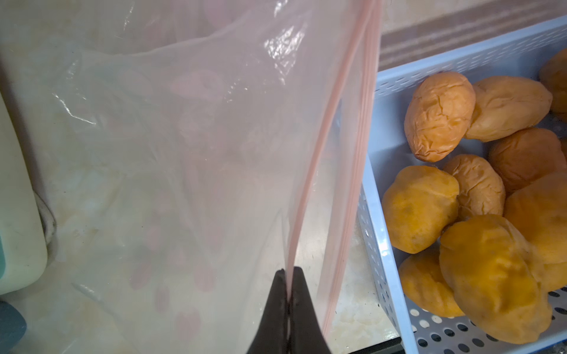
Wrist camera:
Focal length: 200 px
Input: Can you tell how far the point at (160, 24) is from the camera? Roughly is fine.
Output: About 0.22m
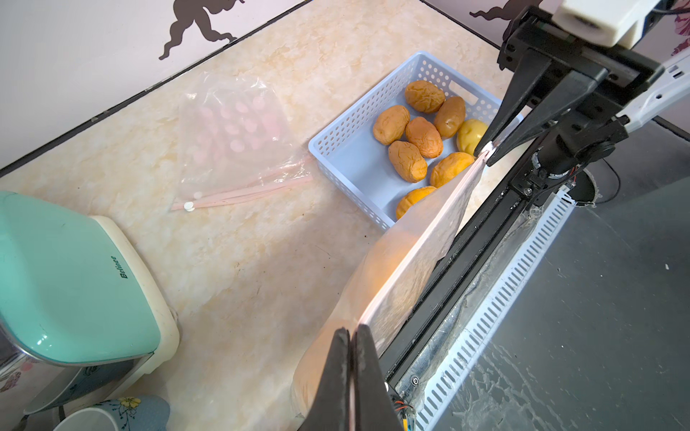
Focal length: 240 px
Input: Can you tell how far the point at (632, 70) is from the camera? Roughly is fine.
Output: About 0.17m
